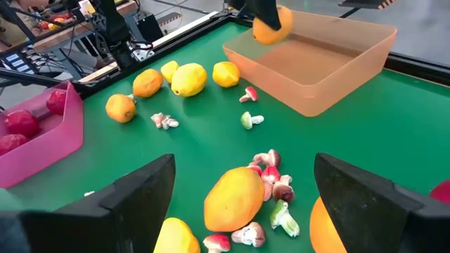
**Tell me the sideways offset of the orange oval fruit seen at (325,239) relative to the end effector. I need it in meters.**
right by 0.070 m

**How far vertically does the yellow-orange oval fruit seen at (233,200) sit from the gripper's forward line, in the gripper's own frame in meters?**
down by 0.100 m

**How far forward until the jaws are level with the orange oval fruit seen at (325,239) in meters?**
roughly 0.043 m

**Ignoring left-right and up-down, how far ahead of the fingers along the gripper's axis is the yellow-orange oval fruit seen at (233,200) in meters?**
roughly 0.099 m

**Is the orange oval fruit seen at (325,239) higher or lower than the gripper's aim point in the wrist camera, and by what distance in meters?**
down by 0.093 m

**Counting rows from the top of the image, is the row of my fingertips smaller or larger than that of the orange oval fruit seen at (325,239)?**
smaller

